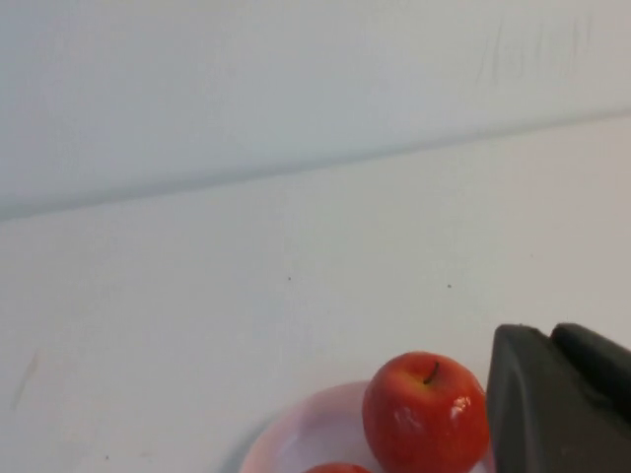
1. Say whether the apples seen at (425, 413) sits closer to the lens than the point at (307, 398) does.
yes
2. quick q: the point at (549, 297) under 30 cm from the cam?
no
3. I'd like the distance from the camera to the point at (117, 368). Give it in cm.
53.9
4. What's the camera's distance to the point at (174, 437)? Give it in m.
0.466
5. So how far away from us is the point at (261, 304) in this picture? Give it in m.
0.589
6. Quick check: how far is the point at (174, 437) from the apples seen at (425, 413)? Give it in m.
0.211
